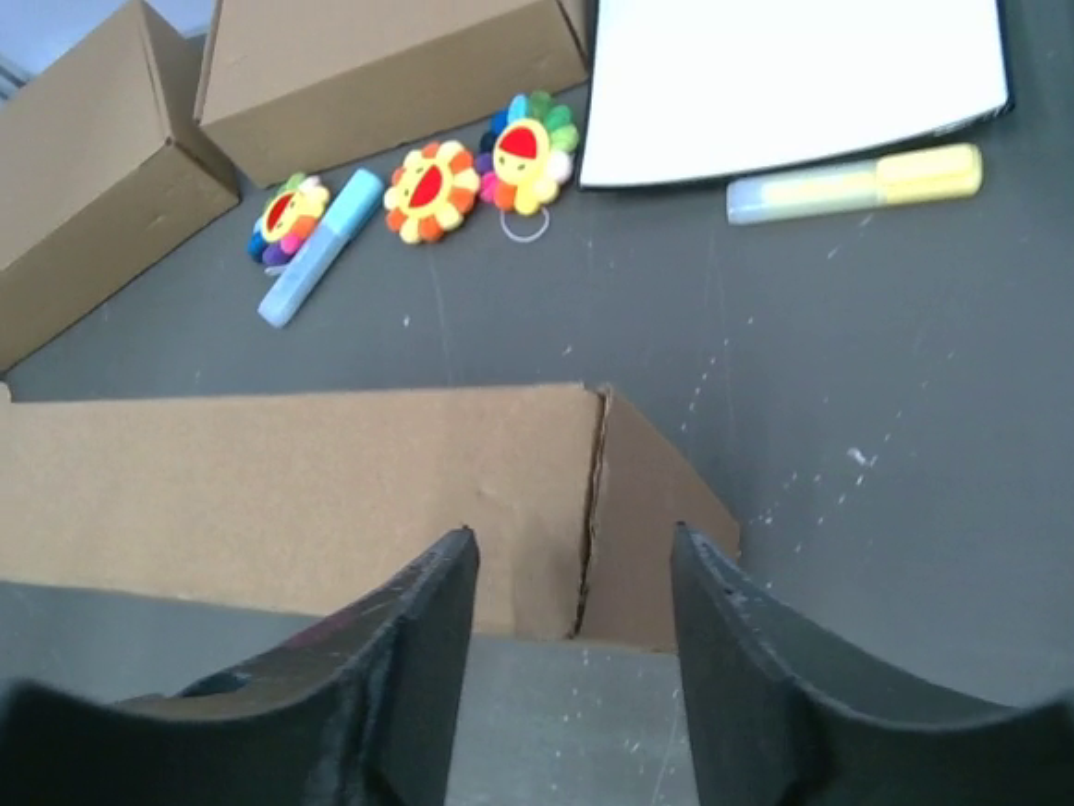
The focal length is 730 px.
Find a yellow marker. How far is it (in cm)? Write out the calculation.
Location: (938, 172)
Endpoints: (727, 200), (982, 168)
Span in the image = √((982 − 727)² + (200 − 168)²) = 257 px
Actual span ≈ 11.8 cm
Depth = focal length × actual span ÷ span in the image = 730 × 11.8 ÷ 257 = 33.5 cm
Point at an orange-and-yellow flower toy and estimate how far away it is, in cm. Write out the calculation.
Location: (433, 189)
Endpoints: (397, 234), (465, 149)
Span in the image = √((465 − 397)² + (234 − 149)²) = 109 px
Actual span ≈ 6.7 cm
Depth = focal length × actual span ÷ span in the image = 730 × 6.7 ÷ 109 = 44.9 cm
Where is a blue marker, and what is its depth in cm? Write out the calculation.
Location: (355, 204)
Endpoints: (266, 320), (376, 177)
Span in the image = √((376 − 266)² + (320 − 177)²) = 180 px
Actual span ≈ 11.7 cm
Depth = focal length × actual span ÷ span in the image = 730 × 11.7 ÷ 180 = 47.5 cm
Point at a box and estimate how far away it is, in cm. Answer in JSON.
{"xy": [315, 84], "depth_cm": 44.5}
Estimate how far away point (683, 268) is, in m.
0.383
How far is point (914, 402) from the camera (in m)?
0.321
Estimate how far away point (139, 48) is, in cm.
53.3
